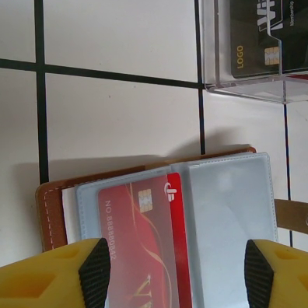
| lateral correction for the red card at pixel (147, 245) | 14 mm left |
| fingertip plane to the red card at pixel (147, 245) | 45 mm |
